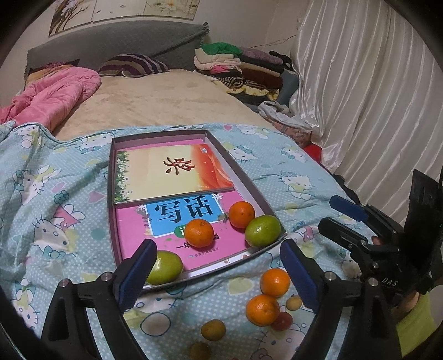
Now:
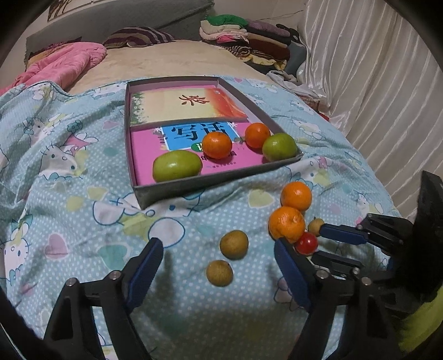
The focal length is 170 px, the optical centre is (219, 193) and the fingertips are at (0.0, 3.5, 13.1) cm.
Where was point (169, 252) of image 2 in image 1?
[159, 339]
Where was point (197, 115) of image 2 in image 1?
[181, 189]
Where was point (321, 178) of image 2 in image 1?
[305, 251]
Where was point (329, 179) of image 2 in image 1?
[313, 250]
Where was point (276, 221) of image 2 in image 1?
[252, 311]
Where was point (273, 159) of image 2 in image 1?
[254, 246]
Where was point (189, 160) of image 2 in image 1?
[170, 264]
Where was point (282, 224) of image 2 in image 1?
[257, 314]
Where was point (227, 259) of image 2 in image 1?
[208, 340]
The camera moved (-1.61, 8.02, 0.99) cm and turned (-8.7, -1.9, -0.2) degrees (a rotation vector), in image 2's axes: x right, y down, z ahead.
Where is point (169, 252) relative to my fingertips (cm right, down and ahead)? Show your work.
Match in image 1: (159, 339)
Lens distortion: too large to triangulate
Depth by eye: about 13.3 cm
Right of the camera: about -4.3 cm
Down from the camera: about 5.0 cm
Offset = (right, down, depth) - fingertips = (-4.3, 5.0, 13.3) - (0.0, 3.5, 13.1) = (-4.3, 1.5, 0.2) cm
Between the fingers? maybe
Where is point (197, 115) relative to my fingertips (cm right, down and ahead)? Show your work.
Match in image 1: (181, 189)
Lens distortion: too large to triangulate
Depth by eye: about 25.8 cm
Right of the camera: about -3.7 cm
Down from the camera: about -12.9 cm
Offset = (right, down, depth) - fingertips = (-3.7, -12.9, 25.8) - (0.0, 3.5, 13.1) = (-3.7, -16.4, 12.7) cm
Between the fingers? no
